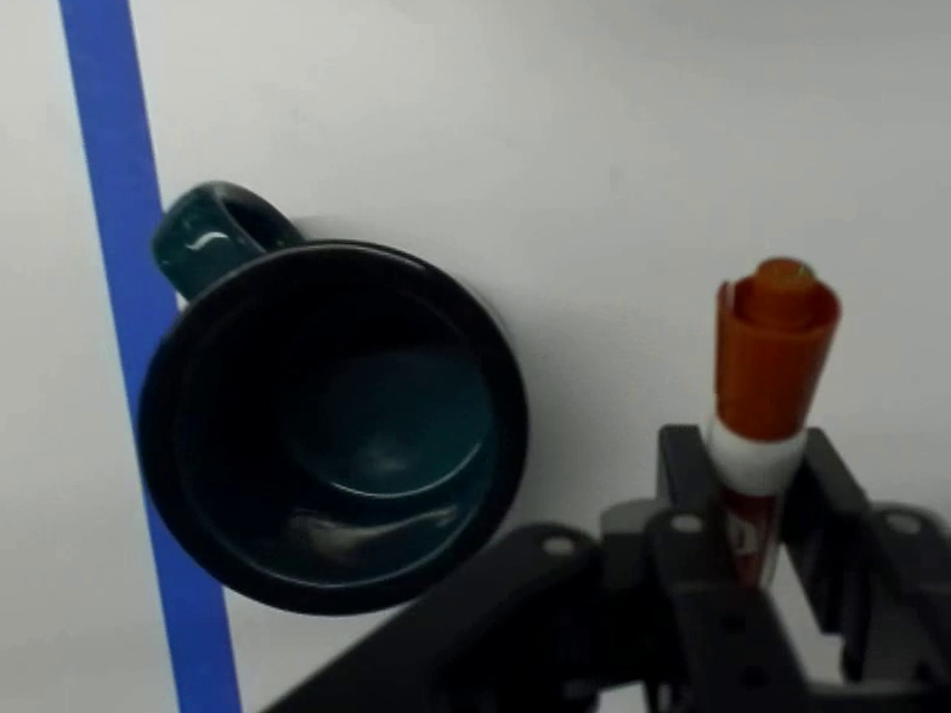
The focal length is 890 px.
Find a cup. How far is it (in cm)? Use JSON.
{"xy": [335, 400], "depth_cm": 32.0}
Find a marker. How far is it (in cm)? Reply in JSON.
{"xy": [779, 309], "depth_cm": 13.8}
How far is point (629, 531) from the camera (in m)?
0.14
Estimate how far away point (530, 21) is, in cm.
31.9
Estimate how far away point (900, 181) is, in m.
0.33
